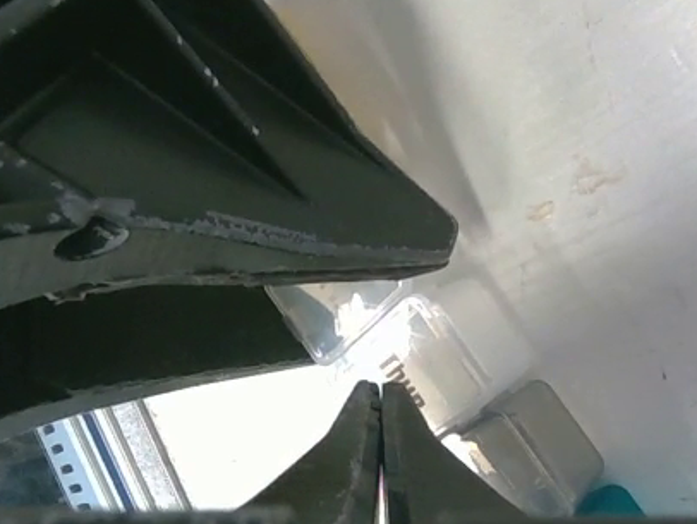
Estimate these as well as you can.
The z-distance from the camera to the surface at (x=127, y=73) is 115 mm.
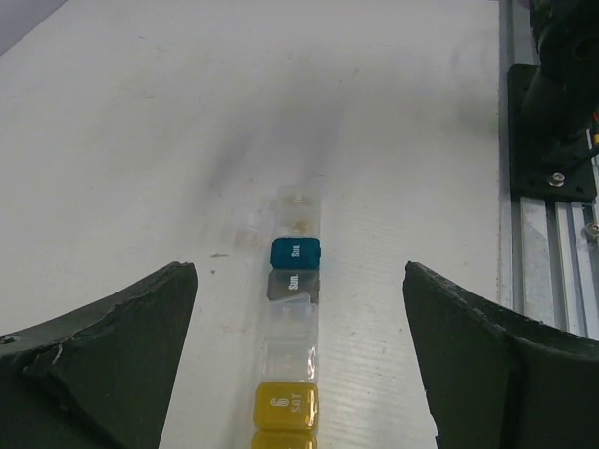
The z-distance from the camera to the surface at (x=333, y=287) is 316 mm.
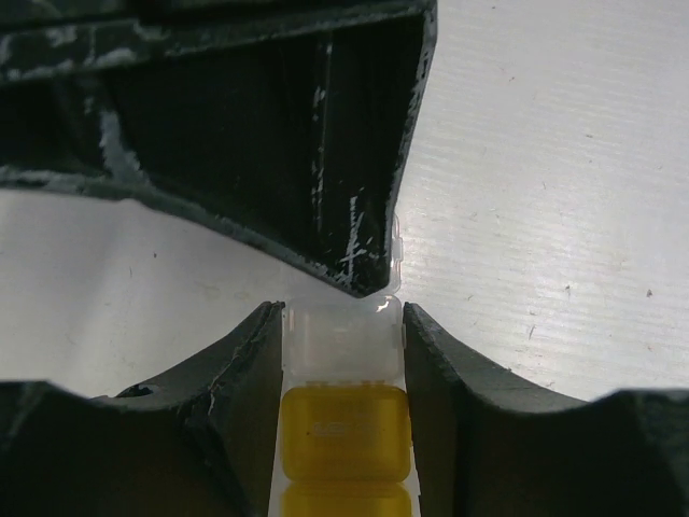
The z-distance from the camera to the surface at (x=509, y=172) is 163 mm.
